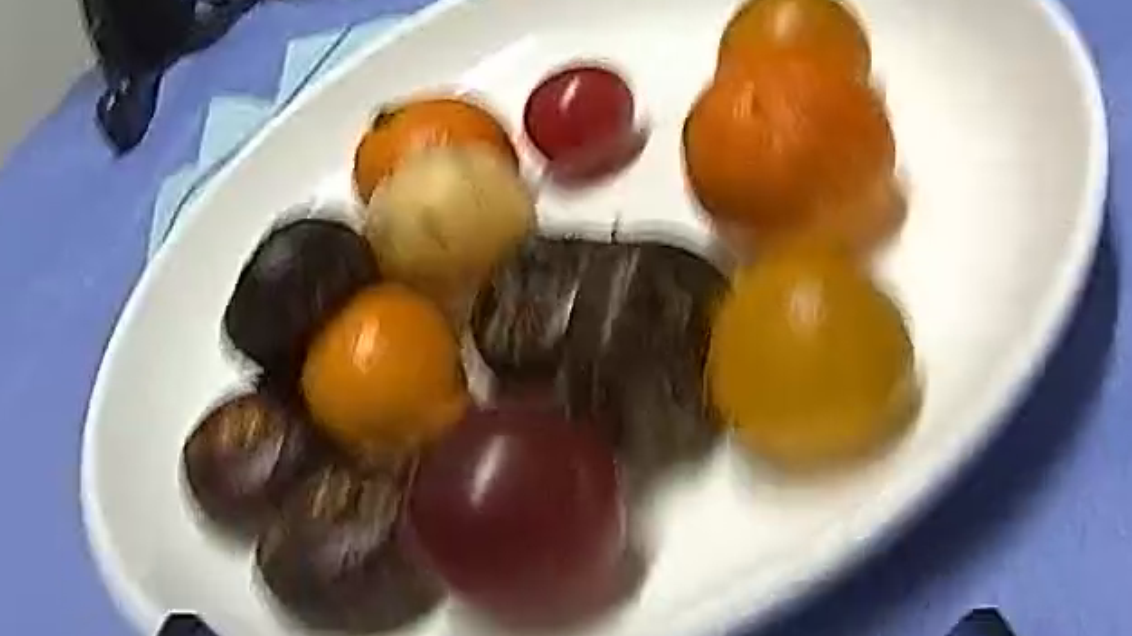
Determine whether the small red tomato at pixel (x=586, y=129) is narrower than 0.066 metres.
Yes.

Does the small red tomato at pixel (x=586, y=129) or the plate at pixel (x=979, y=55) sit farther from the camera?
small red tomato

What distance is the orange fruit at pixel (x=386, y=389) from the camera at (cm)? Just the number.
23.4

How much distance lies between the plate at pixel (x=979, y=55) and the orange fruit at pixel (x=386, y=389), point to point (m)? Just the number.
0.156

